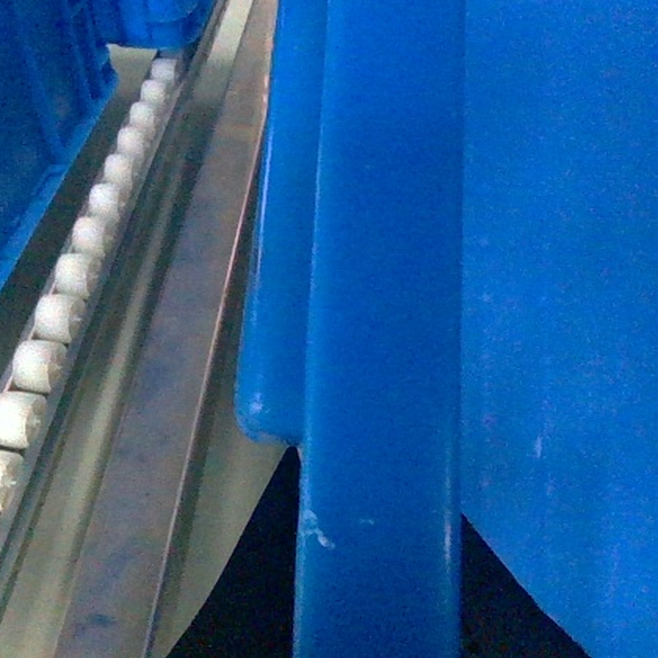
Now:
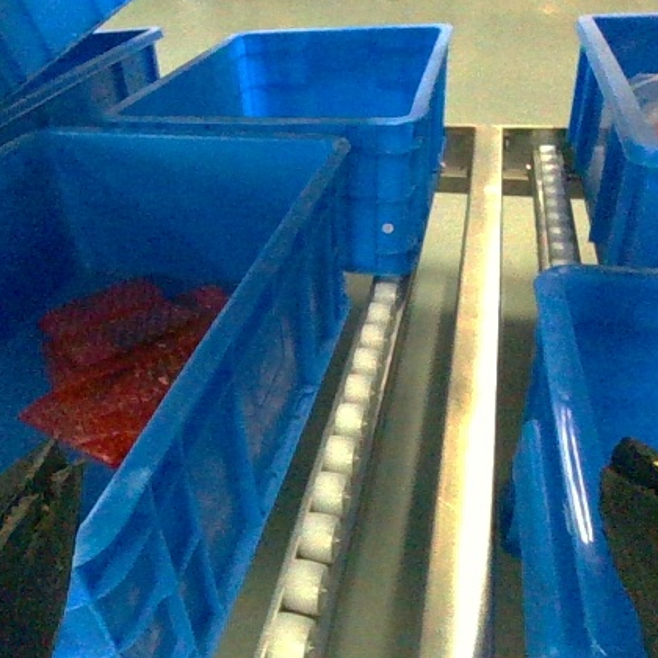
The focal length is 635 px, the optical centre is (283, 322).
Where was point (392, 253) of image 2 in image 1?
[166, 20]
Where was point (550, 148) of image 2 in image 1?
out of view
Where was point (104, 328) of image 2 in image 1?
out of view
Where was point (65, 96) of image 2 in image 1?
out of view
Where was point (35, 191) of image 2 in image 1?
out of view
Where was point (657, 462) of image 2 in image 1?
on the gripper
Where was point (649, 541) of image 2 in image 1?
on the gripper
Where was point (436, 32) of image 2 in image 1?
out of view
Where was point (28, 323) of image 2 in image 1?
out of view
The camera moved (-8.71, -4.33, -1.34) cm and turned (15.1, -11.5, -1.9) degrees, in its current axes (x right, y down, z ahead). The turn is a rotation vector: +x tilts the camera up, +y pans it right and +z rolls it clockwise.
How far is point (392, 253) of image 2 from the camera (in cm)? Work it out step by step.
In image 1: (166, 20)
Lens distortion: small
Corrected for the turn = (166, 20) rotated by (-15.1, 11.5, 1.9) degrees = (306, 208)
Shift in x = 306 − 392 = -86 px
Pixels from centre = 306 − 283 = 23 px
Depth = (focal length × move right − pixels from centre × move ahead) / shift = (635 × (-8.71) − 23 × (-1.34)) / (-86) = (-5530.85 − (-30.82)) / (-86) = -5500.03 / (-86) = 64.0 cm
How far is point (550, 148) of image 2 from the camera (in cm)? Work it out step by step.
In image 1: out of view, so can't triangulate
Estimated depth ≈ 85.4 cm
